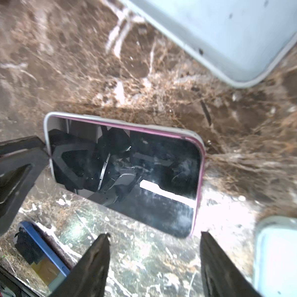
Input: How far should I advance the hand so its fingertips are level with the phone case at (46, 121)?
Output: Around 3.6 in
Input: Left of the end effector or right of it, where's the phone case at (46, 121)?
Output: Left
